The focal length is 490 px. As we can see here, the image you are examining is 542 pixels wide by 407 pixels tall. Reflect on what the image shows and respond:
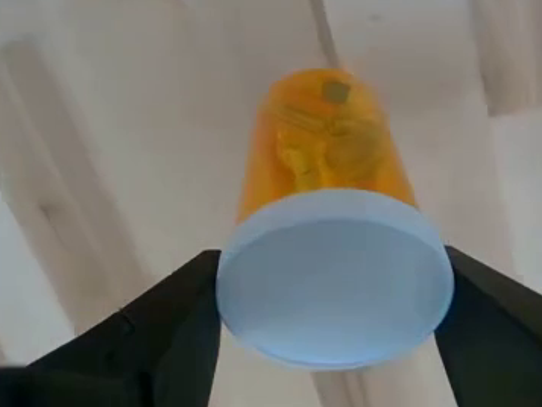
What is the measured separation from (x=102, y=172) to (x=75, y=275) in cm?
4.7

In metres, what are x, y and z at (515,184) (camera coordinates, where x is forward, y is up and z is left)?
(0.172, 0.007, -0.086)

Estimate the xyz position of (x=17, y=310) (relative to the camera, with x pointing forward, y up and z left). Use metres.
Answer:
(0.207, -0.045, 0.106)

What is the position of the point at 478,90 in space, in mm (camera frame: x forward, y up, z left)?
(160, 37, -69)

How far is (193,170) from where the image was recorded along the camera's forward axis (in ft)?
0.584

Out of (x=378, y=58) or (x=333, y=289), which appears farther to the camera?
(x=378, y=58)

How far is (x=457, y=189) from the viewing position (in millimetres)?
174

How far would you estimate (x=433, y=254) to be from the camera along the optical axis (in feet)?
0.290

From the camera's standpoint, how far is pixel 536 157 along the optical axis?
16.8 centimetres

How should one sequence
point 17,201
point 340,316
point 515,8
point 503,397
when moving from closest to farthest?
1. point 503,397
2. point 340,316
3. point 515,8
4. point 17,201

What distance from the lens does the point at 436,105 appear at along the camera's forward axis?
0.536ft

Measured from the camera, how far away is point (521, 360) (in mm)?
70

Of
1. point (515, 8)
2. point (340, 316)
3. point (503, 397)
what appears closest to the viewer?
point (503, 397)

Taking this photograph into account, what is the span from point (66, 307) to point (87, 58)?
103 mm

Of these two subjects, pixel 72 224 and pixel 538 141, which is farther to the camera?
pixel 72 224

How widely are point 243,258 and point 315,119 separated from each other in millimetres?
45

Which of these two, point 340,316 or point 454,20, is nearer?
point 340,316

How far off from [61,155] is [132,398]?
13.9 cm

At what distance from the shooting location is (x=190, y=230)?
18.7 cm

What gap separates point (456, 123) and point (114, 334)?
0.136 m

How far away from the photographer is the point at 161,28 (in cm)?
16.0

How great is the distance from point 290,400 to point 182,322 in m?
0.155

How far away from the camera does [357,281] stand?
0.091 m
